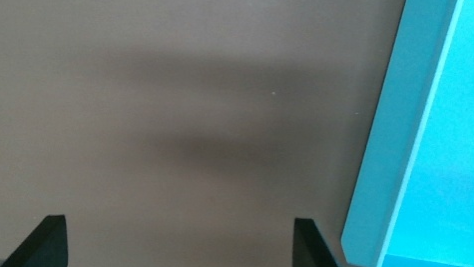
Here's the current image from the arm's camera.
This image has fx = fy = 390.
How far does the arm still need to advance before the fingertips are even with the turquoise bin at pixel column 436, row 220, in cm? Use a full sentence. Moving straight along its axis, the tool tip reaches the level of the turquoise bin after 24.1 centimetres.
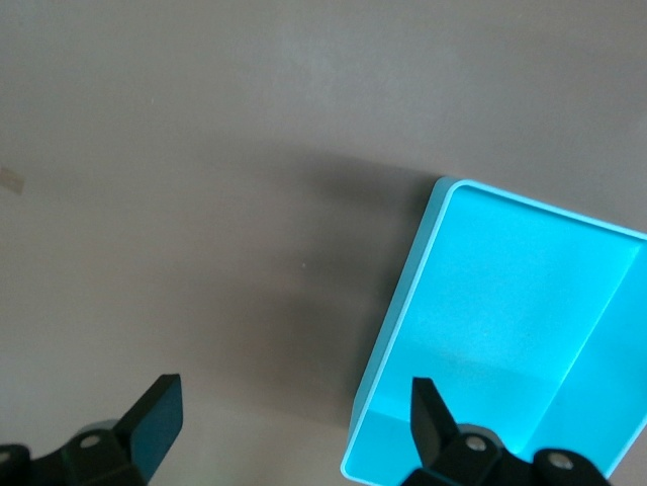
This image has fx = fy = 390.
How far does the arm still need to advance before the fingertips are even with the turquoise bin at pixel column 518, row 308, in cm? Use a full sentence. Moving straight along its axis, the tool tip reaches the level of the turquoise bin after 25.8 centimetres.
